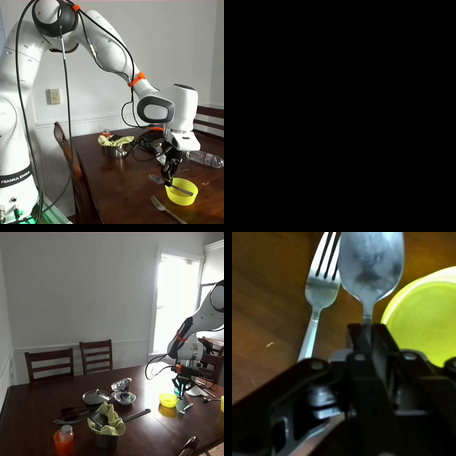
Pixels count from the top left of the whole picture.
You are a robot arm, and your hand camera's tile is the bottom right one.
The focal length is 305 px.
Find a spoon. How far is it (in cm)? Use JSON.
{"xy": [373, 246], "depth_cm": 15.6}
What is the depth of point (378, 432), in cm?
7.7
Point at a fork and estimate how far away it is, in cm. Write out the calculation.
Location: (321, 291)
Endpoints: (304, 292), (334, 300)
Apparent span = √((334 − 304)² + (300 − 292)²) = 31 px
Real span ≈ 2.6 cm
Depth = focal length × real span ÷ apparent span = 305 × 2.6 ÷ 31 = 25.6 cm
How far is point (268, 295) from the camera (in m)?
0.259
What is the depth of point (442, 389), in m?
0.098
